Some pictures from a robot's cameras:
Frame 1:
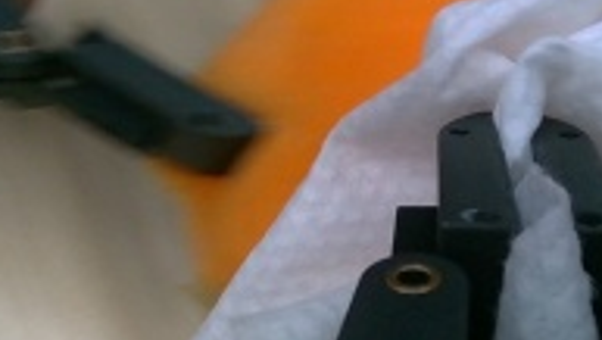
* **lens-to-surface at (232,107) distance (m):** 0.123
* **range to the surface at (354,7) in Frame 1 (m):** 0.121
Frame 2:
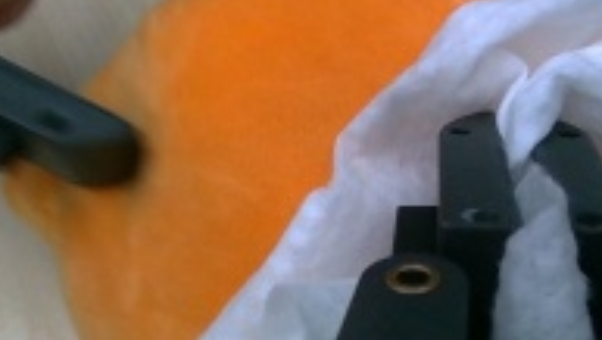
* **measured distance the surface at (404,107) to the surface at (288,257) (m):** 0.027
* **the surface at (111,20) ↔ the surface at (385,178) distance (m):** 0.221
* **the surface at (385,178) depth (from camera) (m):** 0.104
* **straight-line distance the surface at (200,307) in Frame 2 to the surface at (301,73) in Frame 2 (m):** 0.039
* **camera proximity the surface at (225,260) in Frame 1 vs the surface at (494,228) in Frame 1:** surface at (494,228) in Frame 1
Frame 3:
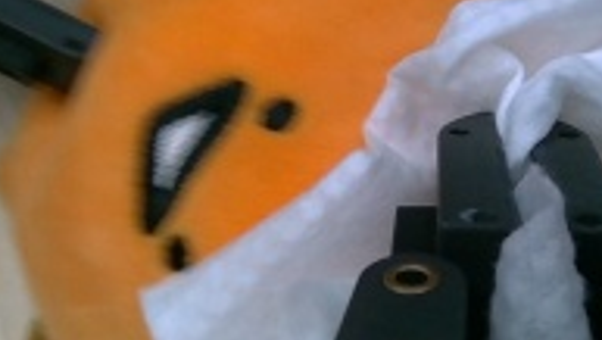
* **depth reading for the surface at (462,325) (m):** 0.062
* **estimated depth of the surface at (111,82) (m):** 0.143
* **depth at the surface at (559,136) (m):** 0.095
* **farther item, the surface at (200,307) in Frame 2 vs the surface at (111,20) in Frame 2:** surface at (111,20) in Frame 2
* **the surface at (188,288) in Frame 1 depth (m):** 0.205
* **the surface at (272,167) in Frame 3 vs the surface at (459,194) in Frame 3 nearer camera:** surface at (459,194) in Frame 3
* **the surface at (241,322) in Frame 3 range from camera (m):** 0.100
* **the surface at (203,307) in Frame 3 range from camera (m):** 0.102
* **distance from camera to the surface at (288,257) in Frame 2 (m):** 0.100
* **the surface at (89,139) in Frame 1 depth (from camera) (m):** 0.243
